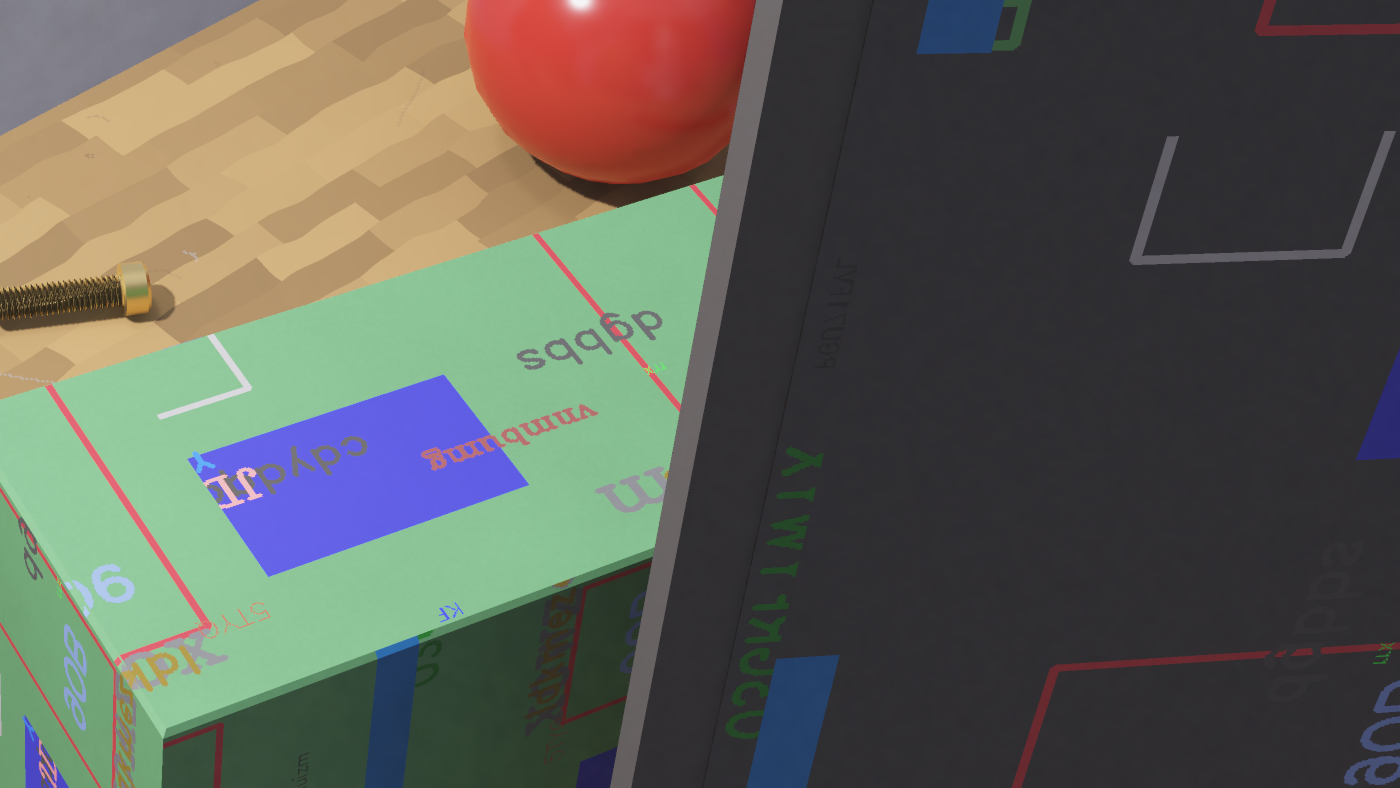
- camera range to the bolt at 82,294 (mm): 751
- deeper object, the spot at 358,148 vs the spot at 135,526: spot at 358,148
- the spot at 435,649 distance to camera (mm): 429
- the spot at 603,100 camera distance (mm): 773
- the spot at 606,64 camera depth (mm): 769
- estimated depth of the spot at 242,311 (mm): 767
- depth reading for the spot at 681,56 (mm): 772
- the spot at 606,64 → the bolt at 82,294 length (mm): 135
